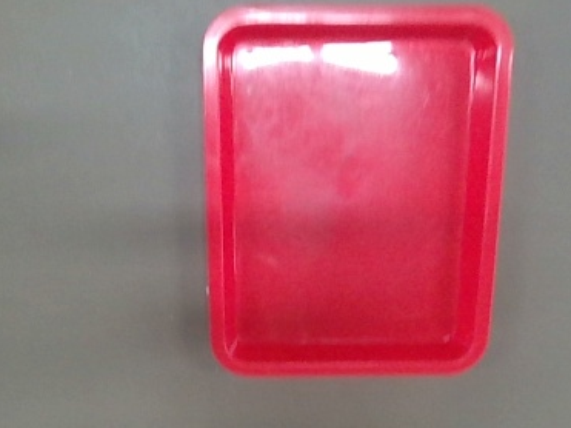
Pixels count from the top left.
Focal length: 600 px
Not the length, the width: how wide is the red tray at (356, 120)?
26.2 cm
Find the depth of the red tray at (356, 120).
54.5 cm
